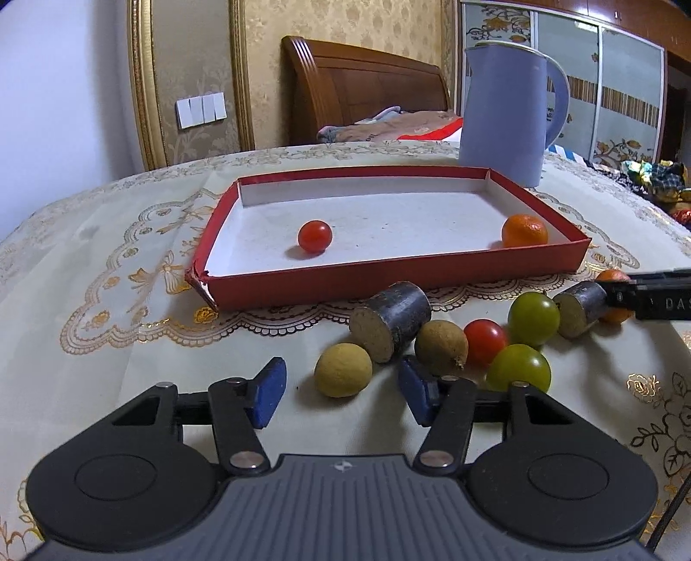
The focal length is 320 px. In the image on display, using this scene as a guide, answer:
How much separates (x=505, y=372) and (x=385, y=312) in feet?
0.220

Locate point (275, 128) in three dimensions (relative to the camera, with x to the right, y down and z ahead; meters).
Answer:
(-0.258, -0.609, 1.122)

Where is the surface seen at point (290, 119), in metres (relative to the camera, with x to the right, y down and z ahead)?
(-0.208, -0.675, 1.171)

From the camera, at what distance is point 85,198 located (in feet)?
1.547

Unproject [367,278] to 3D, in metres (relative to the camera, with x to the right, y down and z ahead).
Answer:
(0.015, -0.006, 0.200)

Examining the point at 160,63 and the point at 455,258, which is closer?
the point at 455,258

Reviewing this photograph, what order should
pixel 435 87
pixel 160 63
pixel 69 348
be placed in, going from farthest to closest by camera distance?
1. pixel 435 87
2. pixel 160 63
3. pixel 69 348

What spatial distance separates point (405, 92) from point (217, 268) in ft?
6.299

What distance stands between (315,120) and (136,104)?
0.672 meters

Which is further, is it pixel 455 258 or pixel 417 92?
pixel 417 92

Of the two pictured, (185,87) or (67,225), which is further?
(185,87)

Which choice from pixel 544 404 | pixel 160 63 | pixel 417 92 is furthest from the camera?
pixel 417 92

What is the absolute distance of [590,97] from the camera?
6.968 feet

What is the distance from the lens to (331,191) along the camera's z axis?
35.4 cm

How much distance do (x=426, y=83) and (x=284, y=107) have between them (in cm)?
137.0

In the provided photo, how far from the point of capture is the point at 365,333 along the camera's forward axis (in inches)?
6.69

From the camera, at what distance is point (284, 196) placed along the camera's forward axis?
0.347 meters

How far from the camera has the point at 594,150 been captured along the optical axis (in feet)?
7.805

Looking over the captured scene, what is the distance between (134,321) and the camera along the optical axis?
0.199 meters

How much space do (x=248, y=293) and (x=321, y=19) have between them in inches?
58.85

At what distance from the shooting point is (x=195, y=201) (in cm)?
35.6

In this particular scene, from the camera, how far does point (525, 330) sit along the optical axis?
0.169 metres

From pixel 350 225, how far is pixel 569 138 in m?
3.594
